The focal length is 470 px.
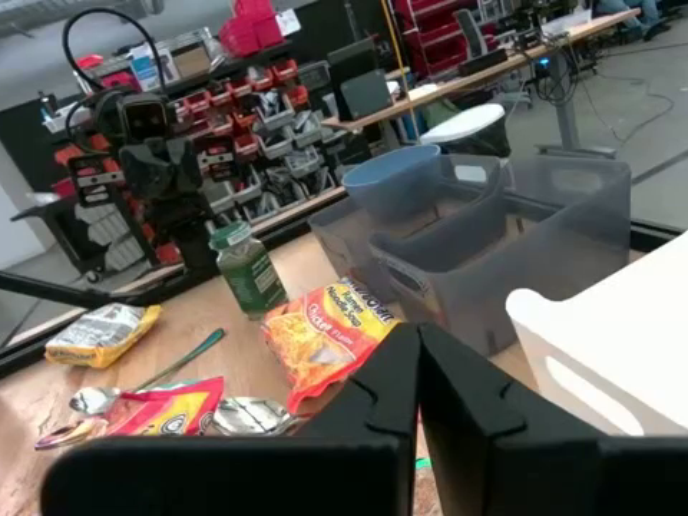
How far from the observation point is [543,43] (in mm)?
2439

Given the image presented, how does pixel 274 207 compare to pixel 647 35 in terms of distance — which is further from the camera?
pixel 647 35

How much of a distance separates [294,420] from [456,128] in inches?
81.01

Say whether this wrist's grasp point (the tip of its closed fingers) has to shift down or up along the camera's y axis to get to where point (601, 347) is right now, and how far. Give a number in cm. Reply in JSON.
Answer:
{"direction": "down", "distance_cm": 2.0}

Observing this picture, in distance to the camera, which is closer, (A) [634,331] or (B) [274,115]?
(A) [634,331]

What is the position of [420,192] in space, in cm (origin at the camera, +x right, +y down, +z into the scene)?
(10.1, -8.5, 60.1)

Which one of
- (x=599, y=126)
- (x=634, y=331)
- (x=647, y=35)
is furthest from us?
(x=647, y=35)

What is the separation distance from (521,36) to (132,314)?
2.654m

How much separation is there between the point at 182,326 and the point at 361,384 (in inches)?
22.84

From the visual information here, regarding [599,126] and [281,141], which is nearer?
[281,141]

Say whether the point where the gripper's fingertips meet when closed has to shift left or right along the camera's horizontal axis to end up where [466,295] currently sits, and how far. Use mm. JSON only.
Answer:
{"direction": "right", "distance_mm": 66}

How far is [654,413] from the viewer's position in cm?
16.1

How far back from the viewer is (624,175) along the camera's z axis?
1.075 feet

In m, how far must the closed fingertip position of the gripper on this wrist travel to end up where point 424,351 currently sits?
0.022

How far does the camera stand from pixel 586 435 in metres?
0.055

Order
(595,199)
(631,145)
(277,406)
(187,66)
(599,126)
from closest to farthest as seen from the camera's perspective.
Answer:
(595,199), (277,406), (187,66), (631,145), (599,126)

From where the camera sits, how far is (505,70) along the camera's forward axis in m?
2.368

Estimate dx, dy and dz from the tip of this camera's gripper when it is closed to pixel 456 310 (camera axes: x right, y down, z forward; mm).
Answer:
(60, 17, 203)

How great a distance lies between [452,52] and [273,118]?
11.011 ft

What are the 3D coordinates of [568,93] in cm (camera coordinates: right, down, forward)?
(135.6, -99.1, 270.9)

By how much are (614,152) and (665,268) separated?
2920mm

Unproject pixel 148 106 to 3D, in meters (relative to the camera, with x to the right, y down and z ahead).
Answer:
(-0.226, -0.175, 0.548)

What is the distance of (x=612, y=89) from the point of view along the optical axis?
3.873 m

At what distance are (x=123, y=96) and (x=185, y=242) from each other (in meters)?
0.227

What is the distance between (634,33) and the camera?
4975 mm

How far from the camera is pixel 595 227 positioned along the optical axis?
0.333 m

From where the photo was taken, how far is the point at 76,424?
1.489 ft
